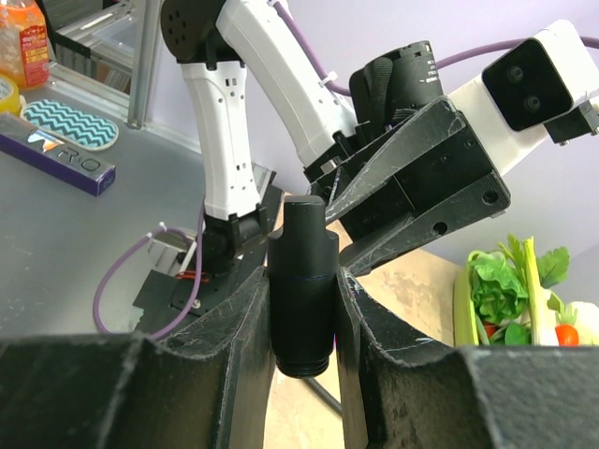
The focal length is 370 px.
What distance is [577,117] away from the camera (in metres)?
0.18

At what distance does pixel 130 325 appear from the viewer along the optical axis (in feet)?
1.63

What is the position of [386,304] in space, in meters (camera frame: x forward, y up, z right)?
(0.726, -0.146, 0.156)

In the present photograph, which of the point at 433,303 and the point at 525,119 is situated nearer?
the point at 525,119

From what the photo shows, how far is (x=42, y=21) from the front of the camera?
626mm

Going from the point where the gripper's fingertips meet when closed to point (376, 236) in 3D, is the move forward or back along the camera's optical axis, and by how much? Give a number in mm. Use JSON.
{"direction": "forward", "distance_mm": 59}

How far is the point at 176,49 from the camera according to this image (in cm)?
40.3

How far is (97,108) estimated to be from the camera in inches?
28.84

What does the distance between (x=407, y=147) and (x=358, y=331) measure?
0.473 feet

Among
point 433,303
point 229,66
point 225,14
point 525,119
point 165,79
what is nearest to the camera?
point 525,119

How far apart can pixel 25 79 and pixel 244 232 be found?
524 mm

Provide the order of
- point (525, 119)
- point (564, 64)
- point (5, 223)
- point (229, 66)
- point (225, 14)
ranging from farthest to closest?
point (5, 223), point (229, 66), point (225, 14), point (525, 119), point (564, 64)

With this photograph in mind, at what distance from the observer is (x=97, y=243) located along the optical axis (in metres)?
0.55

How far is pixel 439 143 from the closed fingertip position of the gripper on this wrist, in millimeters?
124

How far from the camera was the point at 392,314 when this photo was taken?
94 mm

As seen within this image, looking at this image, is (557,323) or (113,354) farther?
(557,323)

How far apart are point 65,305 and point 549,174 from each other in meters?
0.88

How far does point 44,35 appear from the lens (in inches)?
25.12

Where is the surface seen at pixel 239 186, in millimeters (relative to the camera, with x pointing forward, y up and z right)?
(481, 57, -88)

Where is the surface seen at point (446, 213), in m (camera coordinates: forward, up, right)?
(0.205, 0.009, 0.078)

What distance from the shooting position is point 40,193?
565mm

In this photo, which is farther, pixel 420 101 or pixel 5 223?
pixel 5 223

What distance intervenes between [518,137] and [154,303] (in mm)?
494

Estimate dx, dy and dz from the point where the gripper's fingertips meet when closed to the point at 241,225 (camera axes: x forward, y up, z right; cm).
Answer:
(35.3, 2.4, -8.8)

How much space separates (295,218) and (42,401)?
0.09 metres

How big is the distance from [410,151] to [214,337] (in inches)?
6.31

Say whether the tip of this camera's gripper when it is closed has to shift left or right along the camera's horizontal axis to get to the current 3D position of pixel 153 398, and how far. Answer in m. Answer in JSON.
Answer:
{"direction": "left", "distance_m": 0.016}
